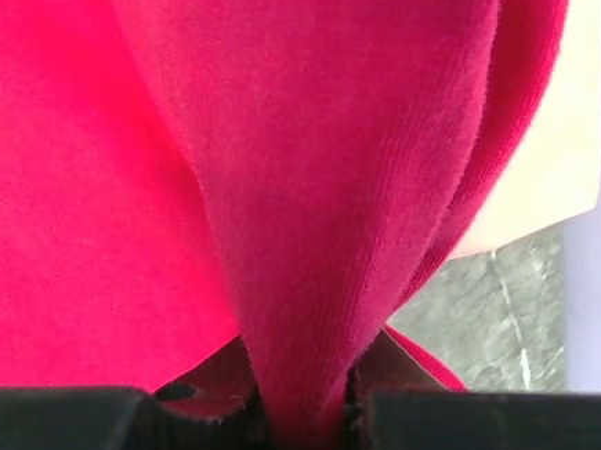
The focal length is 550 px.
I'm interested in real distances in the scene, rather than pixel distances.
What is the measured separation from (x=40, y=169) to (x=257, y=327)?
110 mm

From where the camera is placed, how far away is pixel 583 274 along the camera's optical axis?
1.216ft

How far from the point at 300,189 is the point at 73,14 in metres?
0.106

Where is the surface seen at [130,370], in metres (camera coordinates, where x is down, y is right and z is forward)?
(0.046, -0.054, 0.177)

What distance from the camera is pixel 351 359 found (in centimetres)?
8.6

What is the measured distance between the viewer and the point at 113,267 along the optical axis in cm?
16.9

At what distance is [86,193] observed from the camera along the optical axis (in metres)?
0.164

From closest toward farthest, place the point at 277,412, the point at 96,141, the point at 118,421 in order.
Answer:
the point at 118,421 < the point at 277,412 < the point at 96,141

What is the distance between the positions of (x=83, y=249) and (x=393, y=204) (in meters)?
0.120

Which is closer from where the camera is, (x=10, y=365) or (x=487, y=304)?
(x=10, y=365)

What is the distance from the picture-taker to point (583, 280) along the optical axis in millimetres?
372

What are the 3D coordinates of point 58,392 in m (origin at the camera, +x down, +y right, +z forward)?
(0.011, -0.015, 0.035)

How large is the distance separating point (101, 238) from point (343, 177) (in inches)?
4.33

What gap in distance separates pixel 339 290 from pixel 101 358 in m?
0.123

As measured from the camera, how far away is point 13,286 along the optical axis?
0.177 meters

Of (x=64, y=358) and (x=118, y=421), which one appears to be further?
(x=64, y=358)

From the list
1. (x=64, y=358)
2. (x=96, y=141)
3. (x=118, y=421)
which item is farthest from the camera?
(x=64, y=358)

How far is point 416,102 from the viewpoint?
0.253 ft

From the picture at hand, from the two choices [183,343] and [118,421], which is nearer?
[118,421]

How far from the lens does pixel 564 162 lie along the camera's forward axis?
0.299m

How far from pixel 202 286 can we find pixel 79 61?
7.2 cm

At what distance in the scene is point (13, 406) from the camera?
0.114 ft

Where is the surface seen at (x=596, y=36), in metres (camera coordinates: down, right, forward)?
(-0.104, 0.163, 0.286)
